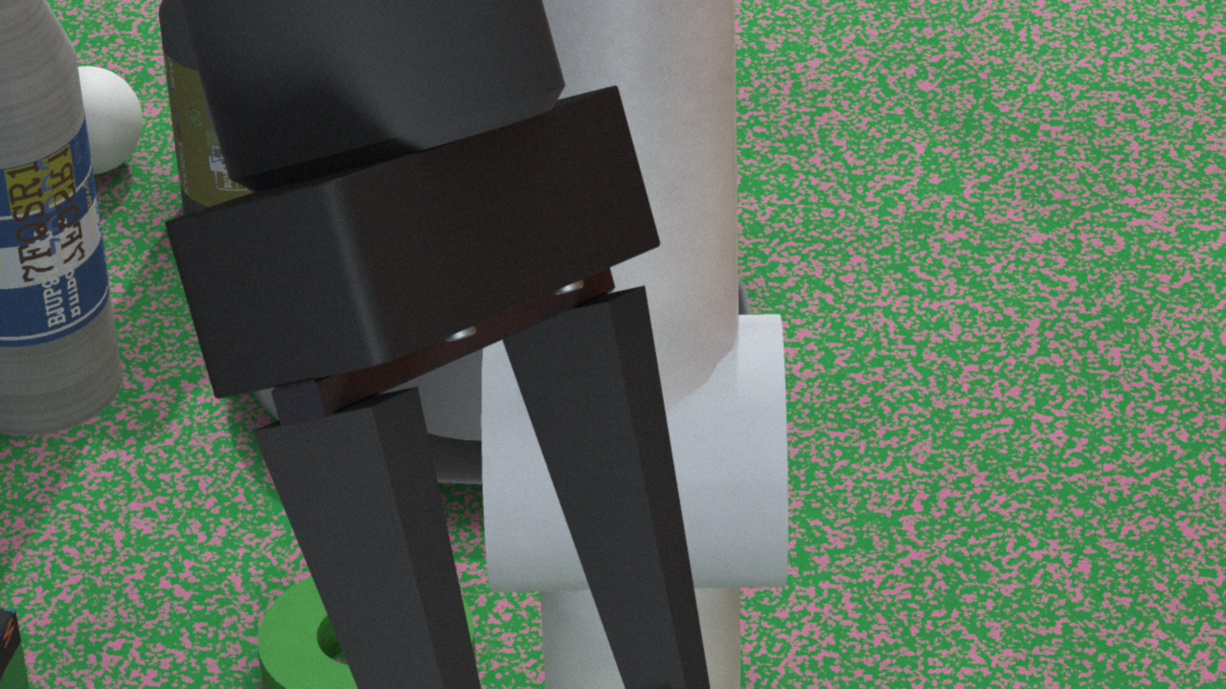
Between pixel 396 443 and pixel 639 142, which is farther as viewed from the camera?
pixel 639 142

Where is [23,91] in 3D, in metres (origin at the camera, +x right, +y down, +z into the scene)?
(-0.197, -0.085, 1.144)

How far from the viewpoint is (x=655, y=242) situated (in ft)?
1.88

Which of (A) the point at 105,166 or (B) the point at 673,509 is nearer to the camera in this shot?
(B) the point at 673,509

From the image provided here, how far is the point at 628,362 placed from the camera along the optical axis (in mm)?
571

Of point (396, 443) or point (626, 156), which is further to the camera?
point (626, 156)

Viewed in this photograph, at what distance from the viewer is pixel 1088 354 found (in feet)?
4.09

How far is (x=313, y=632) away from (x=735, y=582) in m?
0.22

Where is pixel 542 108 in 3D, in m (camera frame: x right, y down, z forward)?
(-0.011, -0.037, 0.534)

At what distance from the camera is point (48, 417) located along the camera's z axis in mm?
1222

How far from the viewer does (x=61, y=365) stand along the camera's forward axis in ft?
3.97

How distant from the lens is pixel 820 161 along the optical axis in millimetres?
1352

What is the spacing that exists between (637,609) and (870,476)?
0.62m

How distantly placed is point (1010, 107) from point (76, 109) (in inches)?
15.87

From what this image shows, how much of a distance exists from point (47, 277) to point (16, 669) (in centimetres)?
15.4

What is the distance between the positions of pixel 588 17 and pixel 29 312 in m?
0.39

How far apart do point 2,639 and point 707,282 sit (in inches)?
12.17

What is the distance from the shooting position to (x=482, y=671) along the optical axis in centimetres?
111.9

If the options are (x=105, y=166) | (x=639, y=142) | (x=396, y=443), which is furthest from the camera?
(x=105, y=166)

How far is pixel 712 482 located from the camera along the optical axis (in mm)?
904

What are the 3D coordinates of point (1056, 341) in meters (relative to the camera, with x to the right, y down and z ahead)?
(0.163, -0.001, 1.254)

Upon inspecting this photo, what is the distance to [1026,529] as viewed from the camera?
1.17m

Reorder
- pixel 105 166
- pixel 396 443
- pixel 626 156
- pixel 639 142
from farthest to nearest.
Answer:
1. pixel 105 166
2. pixel 639 142
3. pixel 626 156
4. pixel 396 443
